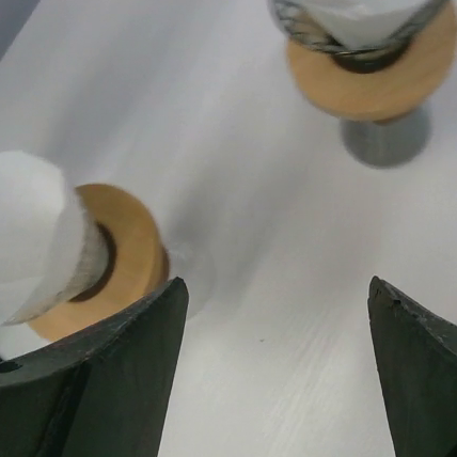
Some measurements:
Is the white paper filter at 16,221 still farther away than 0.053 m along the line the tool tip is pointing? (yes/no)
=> yes
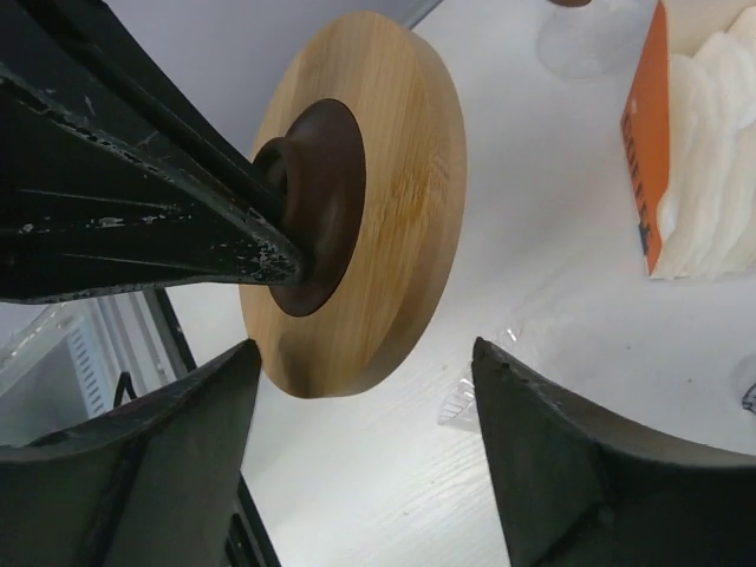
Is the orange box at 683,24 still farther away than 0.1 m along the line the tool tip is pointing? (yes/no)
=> yes
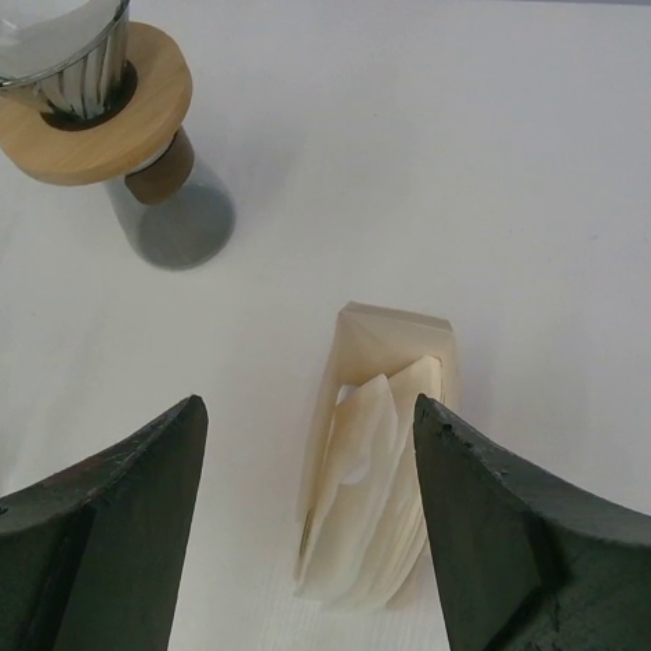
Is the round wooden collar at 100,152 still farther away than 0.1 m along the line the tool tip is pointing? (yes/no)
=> yes
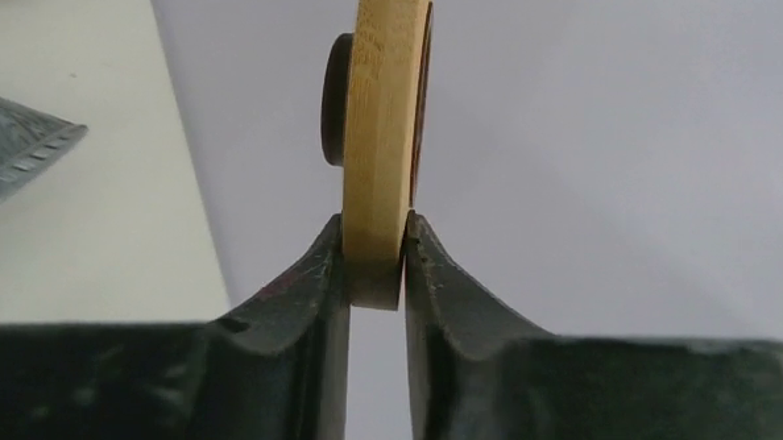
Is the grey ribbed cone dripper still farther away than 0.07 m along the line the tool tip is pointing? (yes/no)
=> yes
